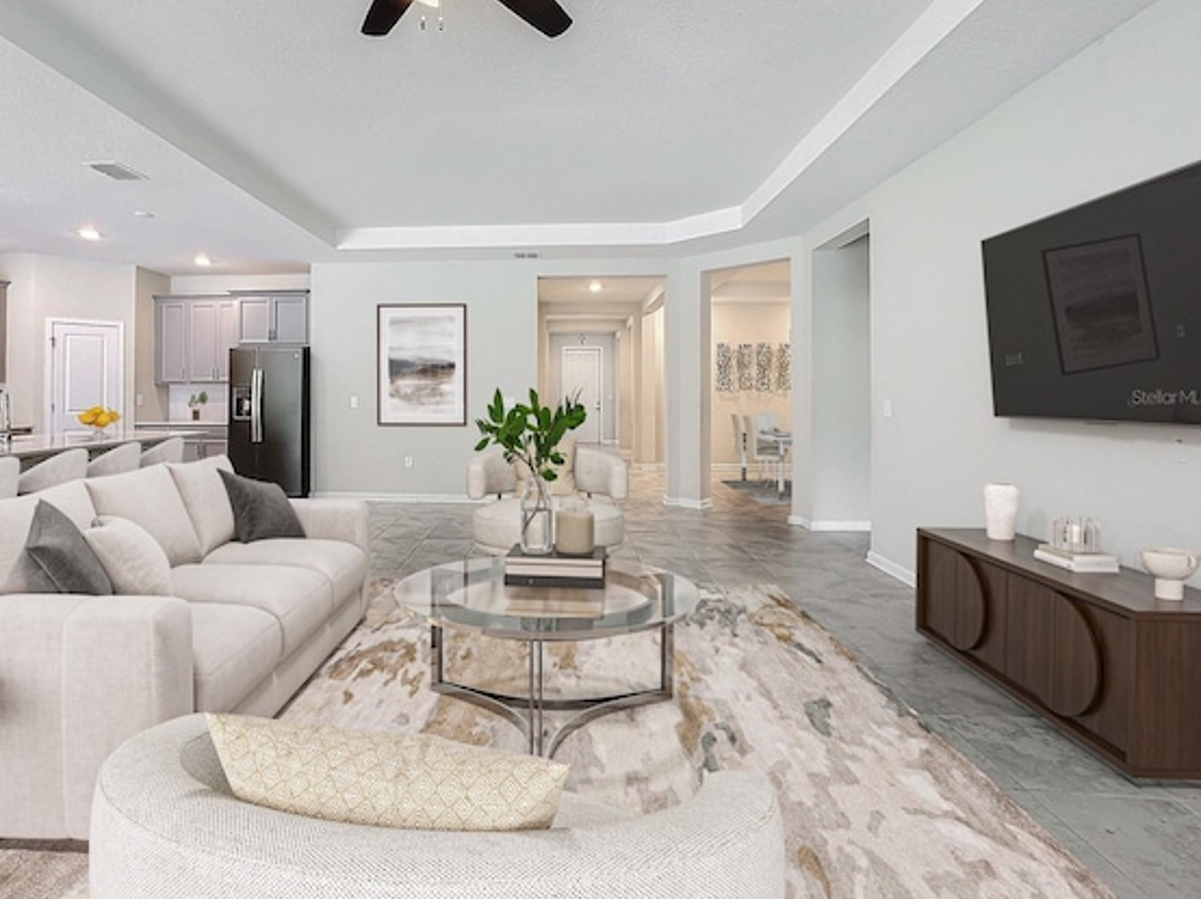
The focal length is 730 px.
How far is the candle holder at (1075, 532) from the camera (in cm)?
274.0
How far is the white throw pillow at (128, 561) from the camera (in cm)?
227.1
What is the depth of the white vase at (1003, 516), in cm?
319.1
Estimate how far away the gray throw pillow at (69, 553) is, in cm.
204.5
